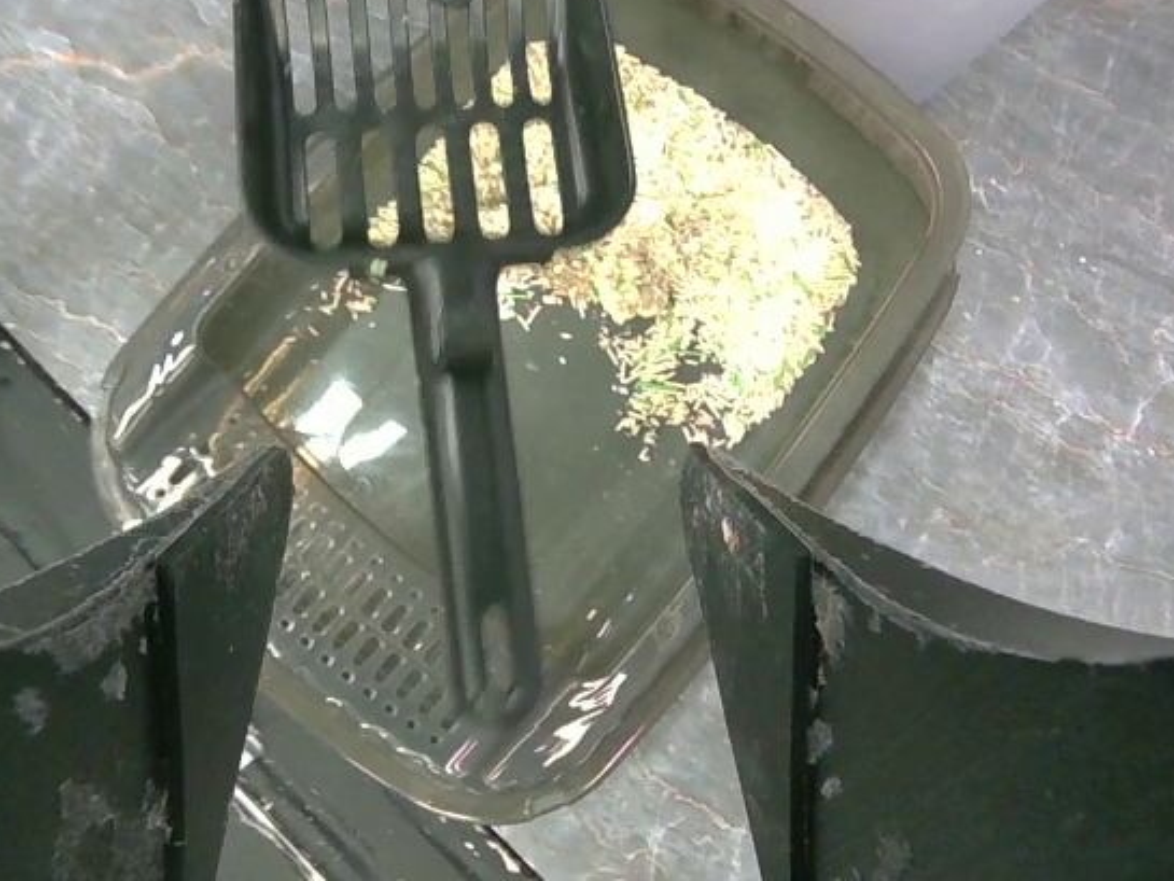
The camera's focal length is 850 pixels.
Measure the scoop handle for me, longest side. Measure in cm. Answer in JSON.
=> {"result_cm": 11.0}
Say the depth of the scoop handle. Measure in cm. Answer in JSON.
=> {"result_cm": 19.5}
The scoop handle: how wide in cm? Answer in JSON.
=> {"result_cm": 2.0}
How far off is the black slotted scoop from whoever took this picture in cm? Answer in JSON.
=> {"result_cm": 24.8}
